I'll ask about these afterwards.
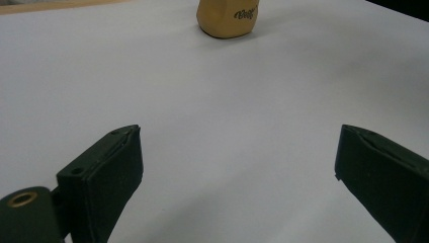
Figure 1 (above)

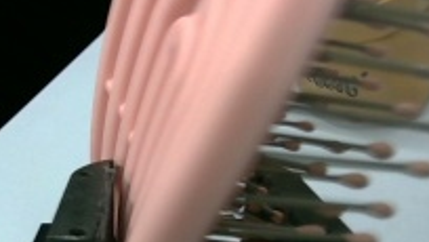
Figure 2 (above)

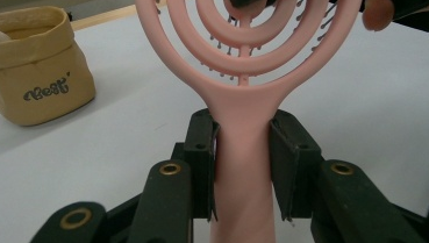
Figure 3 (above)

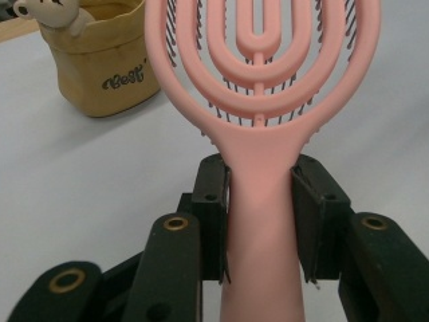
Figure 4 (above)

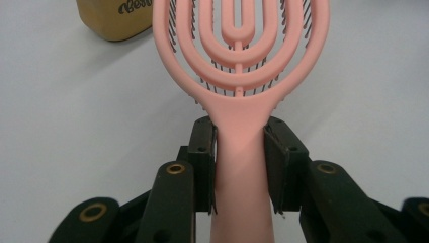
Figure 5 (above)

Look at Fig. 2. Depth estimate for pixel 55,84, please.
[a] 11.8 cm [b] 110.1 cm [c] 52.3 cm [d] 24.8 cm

[c]

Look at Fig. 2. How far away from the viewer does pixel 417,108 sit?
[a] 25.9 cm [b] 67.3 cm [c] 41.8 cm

[a]

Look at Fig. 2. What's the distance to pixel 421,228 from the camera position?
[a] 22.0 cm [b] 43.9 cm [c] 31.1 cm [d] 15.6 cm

[a]

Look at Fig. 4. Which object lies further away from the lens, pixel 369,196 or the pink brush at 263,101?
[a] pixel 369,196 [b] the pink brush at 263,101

[a]

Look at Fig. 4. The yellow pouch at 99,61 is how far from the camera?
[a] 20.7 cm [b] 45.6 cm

[a]

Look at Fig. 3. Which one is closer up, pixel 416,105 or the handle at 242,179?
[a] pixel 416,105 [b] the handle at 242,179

[b]

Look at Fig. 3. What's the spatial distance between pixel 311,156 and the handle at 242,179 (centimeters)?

2.4 cm

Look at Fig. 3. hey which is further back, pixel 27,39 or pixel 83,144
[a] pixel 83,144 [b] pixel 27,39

[a]

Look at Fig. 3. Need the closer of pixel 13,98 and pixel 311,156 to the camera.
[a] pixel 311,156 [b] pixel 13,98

[a]

